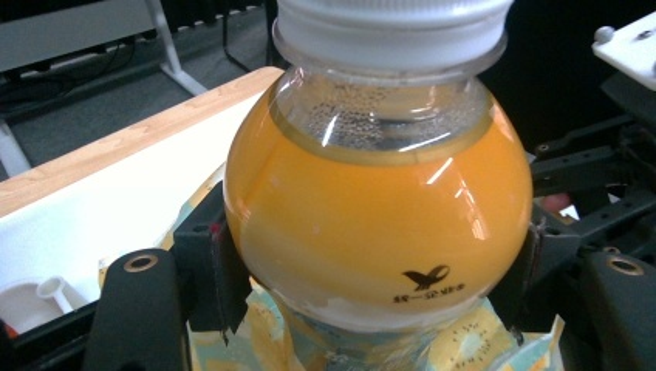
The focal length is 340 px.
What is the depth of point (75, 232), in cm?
30.5
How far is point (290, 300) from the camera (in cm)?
6.9
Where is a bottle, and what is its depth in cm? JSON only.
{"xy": [376, 183], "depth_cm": 5.7}
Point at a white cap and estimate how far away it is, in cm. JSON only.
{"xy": [379, 34], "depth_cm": 4.9}
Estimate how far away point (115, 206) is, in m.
0.327
